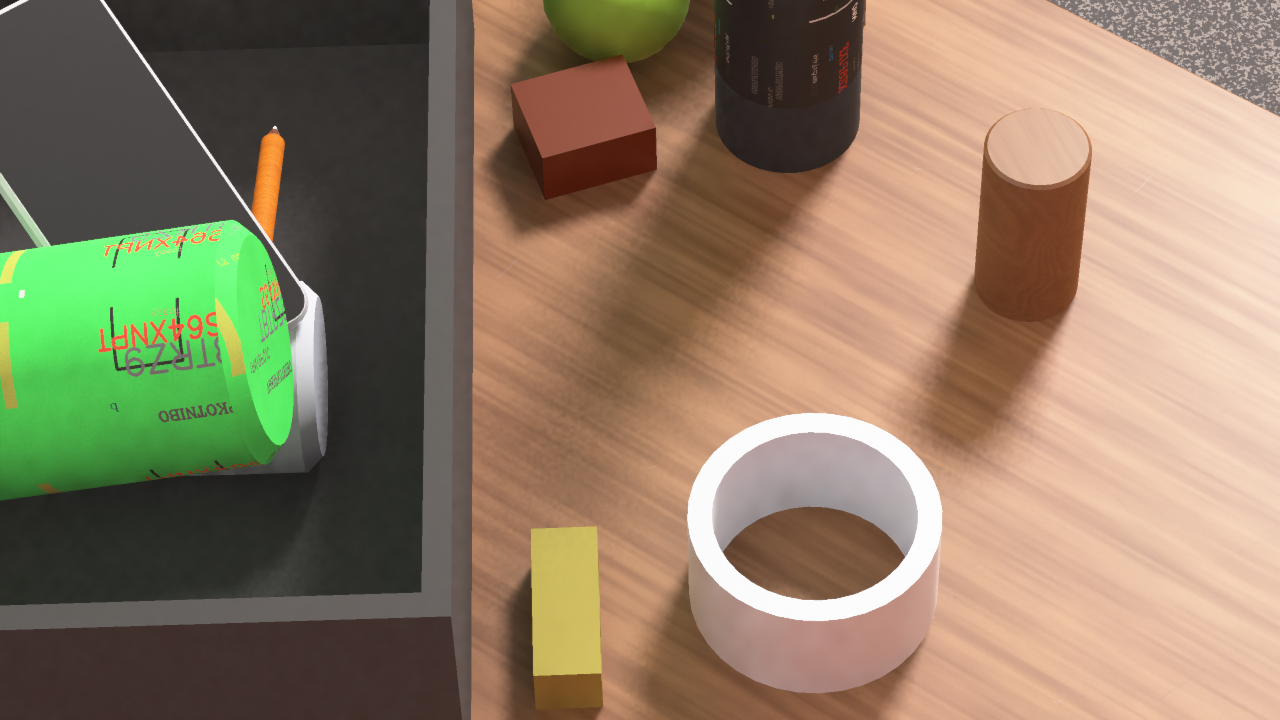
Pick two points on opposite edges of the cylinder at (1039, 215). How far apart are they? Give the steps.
Real size ≈ 4.1 cm
Endpoints: (979, 209), (1084, 220)
Size in the image = √((1084 − 979)² + (220 − 209)²) = 106 px
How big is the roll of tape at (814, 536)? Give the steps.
Real size ≈ 10.5 cm
Endpoints: (814, 413), (814, 692)
Size in the image = 692 − 413 = 279 px
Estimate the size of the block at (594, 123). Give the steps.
Real size ≈ 5.3 cm
Endpoints: (521, 143), (647, 109)
Size in the image = √((647 − 521)² + (143 − 109)²) = 131 px
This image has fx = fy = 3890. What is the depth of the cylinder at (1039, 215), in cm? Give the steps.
Depth = focal length × real size / size in the image = 3890 × 4.1 / 106 = 150.5 cm
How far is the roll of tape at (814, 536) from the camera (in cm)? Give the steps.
Depth = focal length × real size / size in the image = 3890 × 10.5 / 279 = 146.4 cm
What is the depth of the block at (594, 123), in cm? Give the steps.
Depth = focal length × real size / size in the image = 3890 × 5.3 / 131 = 157.4 cm
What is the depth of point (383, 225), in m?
1.577
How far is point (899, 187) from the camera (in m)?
1.588
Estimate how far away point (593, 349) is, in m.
1.540
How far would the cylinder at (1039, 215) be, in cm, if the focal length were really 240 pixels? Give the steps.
Depth = focal length × real size / size in the image = 240 × 4.1 / 106 = 9.3 cm
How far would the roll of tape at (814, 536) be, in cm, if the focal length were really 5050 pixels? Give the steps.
Depth = focal length × real size / size in the image = 5050 × 10.5 / 279 = 190.1 cm
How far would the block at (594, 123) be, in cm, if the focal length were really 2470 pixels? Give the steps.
Depth = focal length × real size / size in the image = 2470 × 5.3 / 131 = 99.9 cm
